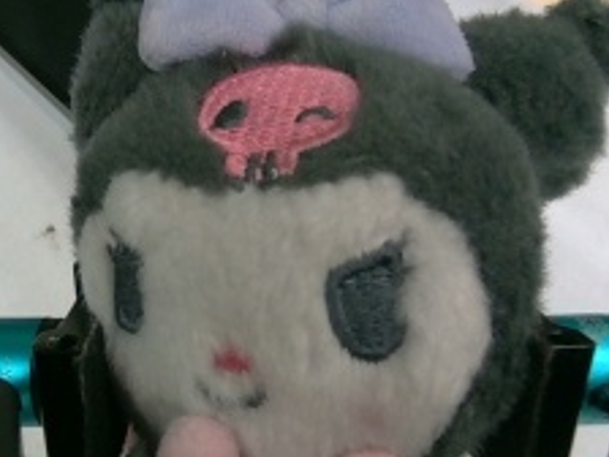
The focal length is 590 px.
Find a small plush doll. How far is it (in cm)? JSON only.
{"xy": [333, 140], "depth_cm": 5.2}
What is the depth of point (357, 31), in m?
0.06
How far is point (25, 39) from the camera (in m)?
0.32
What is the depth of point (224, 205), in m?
0.05
